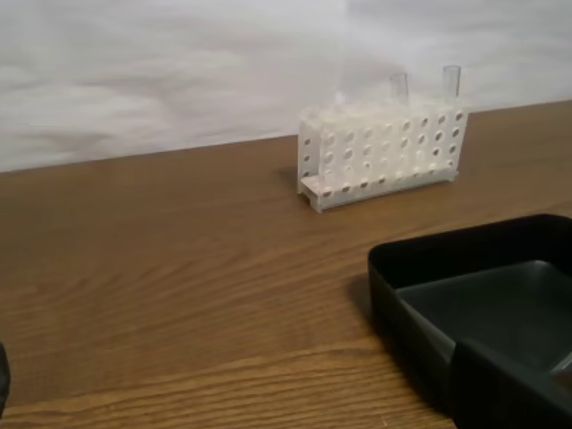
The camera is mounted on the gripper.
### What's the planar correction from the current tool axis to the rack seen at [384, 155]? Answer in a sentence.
The alignment correction needed for the rack seen at [384, 155] in the tool frame is 14.6 cm to the right and 9.8 cm down.

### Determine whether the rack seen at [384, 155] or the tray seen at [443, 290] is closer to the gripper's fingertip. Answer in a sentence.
Among the rack and the tray, the end effector's fingertips are closer to the tray.

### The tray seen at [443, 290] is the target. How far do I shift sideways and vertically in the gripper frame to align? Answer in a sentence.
The in-plane displacement from the gripper axis to the tray seen at [443, 290] amounts to 16.2 cm to the right and 15.2 cm down.

